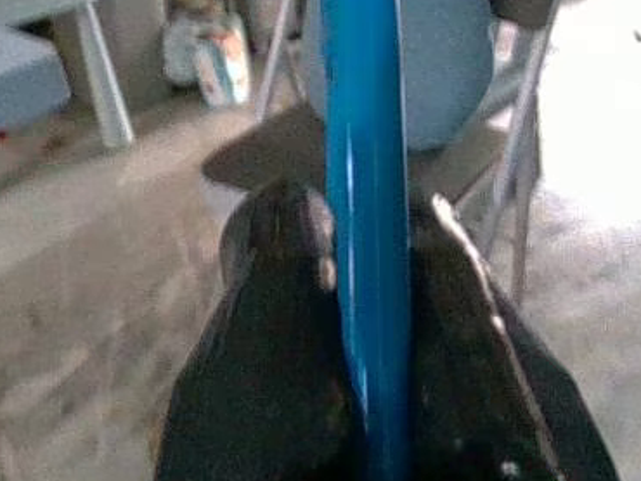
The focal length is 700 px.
<question>Judging from the image, how far is the point at 397,391 from the point at 92,412 in inches? Round it.</question>
<answer>~45 inches</answer>
<question>Judging from the image, how far is the point at 210,168 from the point at 21,393 in inches? Round it.</question>
<answer>~22 inches</answer>
<question>Judging from the image, how far is the point at 184,384 from the point at 435,331 in inches? Round it.</question>
<answer>~1 inch</answer>
<question>What's the camera's distance to the point at 435,331 in inches? Round it.</question>
<answer>~3 inches</answer>
<question>Is the point at 210,168 less than 26 inches out from the lens? Write 1 for yes and 0 for no.</question>
<answer>0</answer>
<question>I want the one farther from the camera, the point at 21,393 or the point at 184,384.</question>
<answer>the point at 21,393</answer>
<question>Okay, the point at 397,391 versus the point at 92,412: which one's closer to the camera?</question>
<answer>the point at 397,391</answer>
